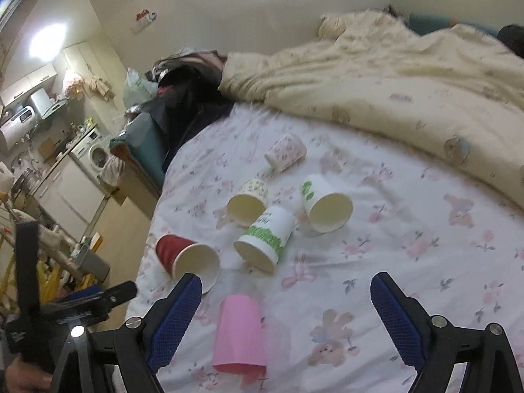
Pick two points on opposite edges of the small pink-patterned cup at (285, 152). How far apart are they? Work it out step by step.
Actual span ≈ 5.9 cm
Edges: (277, 141), (293, 163)
Apparent span = √((293 − 277)² + (163 − 141)²) = 27 px
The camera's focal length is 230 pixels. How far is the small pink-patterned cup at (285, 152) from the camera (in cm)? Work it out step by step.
Depth = focal length × actual span ÷ apparent span = 230 × 5.9 ÷ 27 = 50.3 cm
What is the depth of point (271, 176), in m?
0.490
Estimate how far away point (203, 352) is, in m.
0.264
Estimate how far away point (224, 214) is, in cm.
44.6
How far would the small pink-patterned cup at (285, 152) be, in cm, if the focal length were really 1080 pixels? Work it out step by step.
Depth = focal length × actual span ÷ apparent span = 1080 × 5.9 ÷ 27 = 236.0 cm
